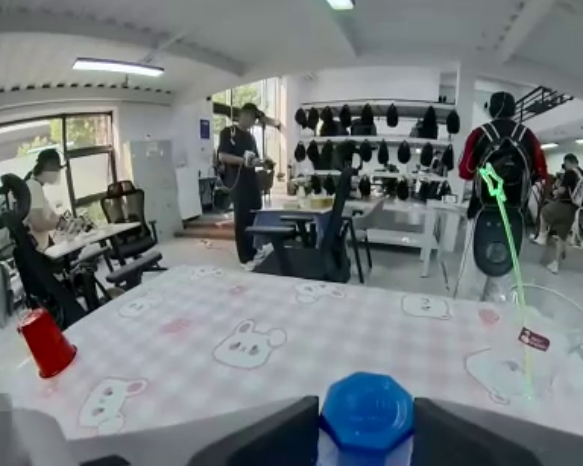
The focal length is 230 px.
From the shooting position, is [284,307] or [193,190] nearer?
[284,307]

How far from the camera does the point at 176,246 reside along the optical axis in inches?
156.46

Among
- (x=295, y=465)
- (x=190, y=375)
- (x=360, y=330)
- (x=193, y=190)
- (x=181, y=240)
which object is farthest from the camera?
(x=193, y=190)

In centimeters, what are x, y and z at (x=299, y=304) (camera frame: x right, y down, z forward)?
(1.0, 10.8, 34.5)

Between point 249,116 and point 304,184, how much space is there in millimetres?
953

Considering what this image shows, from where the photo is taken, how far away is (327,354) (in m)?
0.230

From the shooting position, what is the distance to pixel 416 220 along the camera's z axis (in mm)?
3340

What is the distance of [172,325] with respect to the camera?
0.327 metres

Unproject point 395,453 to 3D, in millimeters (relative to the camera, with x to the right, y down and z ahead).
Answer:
(35, 86, 57)

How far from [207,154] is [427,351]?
247.37 inches

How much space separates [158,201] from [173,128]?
1.626 m

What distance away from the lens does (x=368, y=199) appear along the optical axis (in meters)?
2.826

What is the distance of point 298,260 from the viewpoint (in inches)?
59.74

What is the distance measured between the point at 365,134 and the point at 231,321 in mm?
2937

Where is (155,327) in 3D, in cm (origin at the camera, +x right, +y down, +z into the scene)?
(-21.3, 12.9, 32.7)

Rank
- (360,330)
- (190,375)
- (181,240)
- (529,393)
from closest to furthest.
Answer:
(529,393)
(190,375)
(360,330)
(181,240)

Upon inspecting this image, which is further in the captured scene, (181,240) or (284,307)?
(181,240)

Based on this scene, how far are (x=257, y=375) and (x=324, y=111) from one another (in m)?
3.095

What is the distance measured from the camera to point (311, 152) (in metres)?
3.030

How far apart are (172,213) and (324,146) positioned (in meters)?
3.280

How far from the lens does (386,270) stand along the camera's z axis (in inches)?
91.42

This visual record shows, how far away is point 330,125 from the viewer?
2896mm
